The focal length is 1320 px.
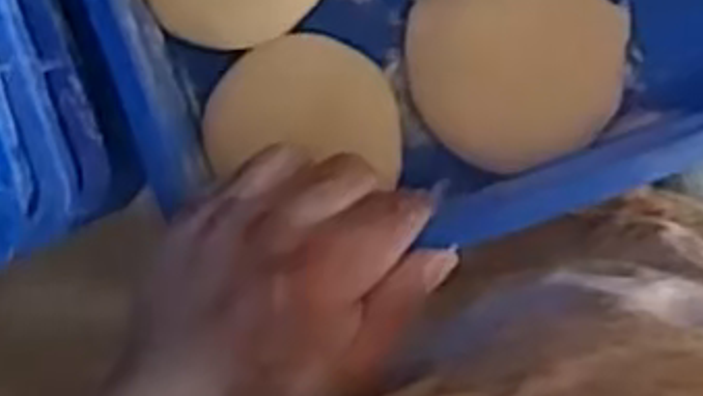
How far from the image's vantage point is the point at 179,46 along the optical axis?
587 millimetres

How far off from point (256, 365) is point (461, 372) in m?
0.07

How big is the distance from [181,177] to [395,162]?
97 millimetres

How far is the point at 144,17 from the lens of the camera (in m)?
0.56

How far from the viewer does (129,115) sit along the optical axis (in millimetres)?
526

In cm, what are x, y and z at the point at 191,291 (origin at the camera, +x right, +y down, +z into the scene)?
(-6.0, 3.5, 49.5)

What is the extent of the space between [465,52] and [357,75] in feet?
0.16

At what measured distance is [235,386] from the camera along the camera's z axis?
479 mm

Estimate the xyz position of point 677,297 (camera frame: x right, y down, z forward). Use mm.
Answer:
(138, 42, 574)

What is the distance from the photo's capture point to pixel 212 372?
48.8 centimetres

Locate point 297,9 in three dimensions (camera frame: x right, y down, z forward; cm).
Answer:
(-2.4, -8.3, 57.9)

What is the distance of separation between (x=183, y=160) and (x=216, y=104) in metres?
0.05

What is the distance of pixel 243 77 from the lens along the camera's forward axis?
0.58 m

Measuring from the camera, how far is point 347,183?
0.51 metres

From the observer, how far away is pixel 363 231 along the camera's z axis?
494mm

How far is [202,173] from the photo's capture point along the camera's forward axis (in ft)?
1.82
